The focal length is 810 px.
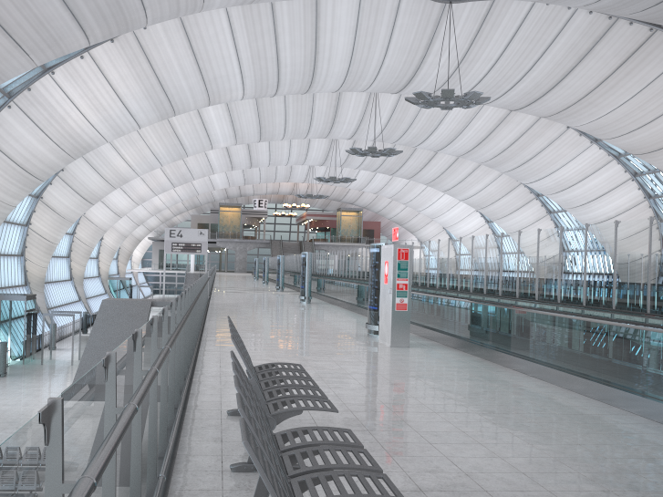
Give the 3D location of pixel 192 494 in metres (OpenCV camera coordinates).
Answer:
(-0.83, 1.48, 4.80)

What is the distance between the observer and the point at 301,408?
207 inches

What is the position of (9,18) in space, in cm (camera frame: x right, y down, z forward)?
(-967, -690, 2405)

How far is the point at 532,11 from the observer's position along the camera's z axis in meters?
40.0

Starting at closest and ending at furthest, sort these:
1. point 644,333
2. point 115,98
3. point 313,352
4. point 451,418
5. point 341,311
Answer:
point 451,418, point 644,333, point 313,352, point 341,311, point 115,98

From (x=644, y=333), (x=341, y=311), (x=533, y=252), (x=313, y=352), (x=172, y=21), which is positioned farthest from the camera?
(x=172, y=21)

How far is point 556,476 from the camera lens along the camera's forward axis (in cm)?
559

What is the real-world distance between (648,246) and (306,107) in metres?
49.9

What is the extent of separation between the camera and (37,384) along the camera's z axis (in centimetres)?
3990

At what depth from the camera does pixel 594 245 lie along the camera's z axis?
12.8m

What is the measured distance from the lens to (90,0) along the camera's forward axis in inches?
983

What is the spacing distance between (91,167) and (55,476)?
5946 cm

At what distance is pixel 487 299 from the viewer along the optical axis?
16.9 meters

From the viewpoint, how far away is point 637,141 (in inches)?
1923

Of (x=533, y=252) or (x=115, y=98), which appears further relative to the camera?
(x=115, y=98)

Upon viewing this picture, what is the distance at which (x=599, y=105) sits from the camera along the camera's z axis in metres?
46.2

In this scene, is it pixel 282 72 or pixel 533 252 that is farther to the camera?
pixel 282 72

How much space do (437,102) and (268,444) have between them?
36770 millimetres

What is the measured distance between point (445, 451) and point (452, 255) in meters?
14.5

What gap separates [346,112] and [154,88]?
71.3 feet

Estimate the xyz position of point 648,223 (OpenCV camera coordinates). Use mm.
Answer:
(4349, -336, 11263)

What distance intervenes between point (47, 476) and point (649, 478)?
489 cm
